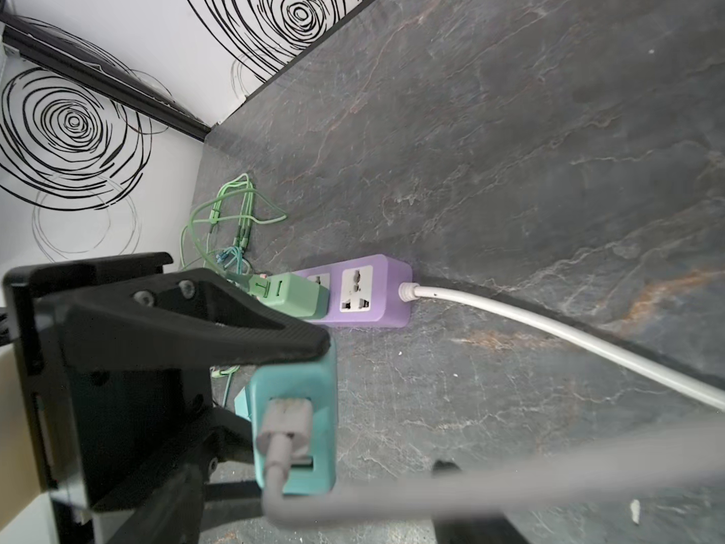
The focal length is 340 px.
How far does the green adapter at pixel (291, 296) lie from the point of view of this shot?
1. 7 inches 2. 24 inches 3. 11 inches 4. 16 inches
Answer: 3
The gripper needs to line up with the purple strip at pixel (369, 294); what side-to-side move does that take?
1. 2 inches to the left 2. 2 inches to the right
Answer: 2
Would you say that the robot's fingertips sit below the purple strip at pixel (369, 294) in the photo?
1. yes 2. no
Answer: 1
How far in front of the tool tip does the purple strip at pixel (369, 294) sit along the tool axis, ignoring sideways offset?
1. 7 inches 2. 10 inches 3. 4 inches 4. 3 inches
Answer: 1
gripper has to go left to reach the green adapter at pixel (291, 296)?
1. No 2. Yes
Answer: 2
